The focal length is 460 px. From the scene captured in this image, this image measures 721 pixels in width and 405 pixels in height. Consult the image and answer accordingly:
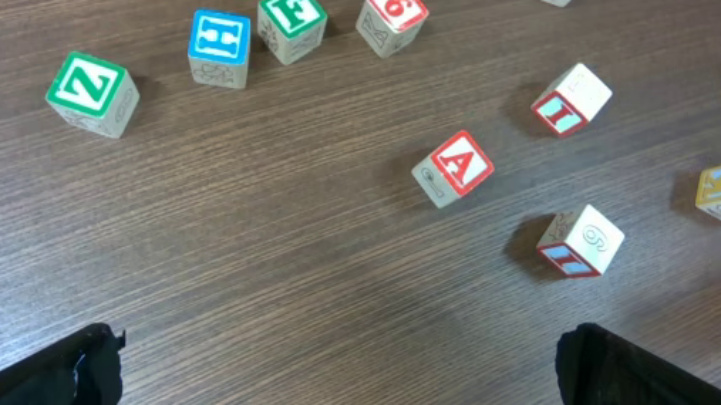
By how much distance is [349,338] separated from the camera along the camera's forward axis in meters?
0.255

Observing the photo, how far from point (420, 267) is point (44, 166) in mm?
215

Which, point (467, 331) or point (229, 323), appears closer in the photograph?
point (229, 323)

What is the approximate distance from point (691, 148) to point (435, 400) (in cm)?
26.0

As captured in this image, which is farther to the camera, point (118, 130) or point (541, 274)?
point (541, 274)

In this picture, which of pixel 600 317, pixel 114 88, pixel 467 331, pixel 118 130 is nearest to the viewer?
pixel 114 88

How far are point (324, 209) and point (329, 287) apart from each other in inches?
1.75

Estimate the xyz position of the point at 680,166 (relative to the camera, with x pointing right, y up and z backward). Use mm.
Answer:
(228, 26, -331)

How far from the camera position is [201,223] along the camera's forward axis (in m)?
0.252

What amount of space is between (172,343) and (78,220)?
82 mm

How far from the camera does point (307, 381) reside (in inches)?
9.69

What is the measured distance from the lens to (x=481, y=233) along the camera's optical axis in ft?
0.939

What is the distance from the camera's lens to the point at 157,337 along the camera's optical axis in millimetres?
235

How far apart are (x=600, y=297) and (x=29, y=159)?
13.49 inches

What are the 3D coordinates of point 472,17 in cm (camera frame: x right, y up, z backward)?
(7.9, 13.1, -32.3)

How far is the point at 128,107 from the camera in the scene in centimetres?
24.9

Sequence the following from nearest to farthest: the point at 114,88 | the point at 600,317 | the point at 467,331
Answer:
1. the point at 114,88
2. the point at 467,331
3. the point at 600,317

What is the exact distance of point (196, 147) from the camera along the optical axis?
10.29 inches

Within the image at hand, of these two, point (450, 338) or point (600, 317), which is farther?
point (600, 317)

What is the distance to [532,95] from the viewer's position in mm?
318

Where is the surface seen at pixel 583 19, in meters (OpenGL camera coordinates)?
(0.168, 0.139, -0.345)

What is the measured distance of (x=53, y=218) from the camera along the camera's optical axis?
23.7 centimetres

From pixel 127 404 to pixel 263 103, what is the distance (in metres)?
0.176
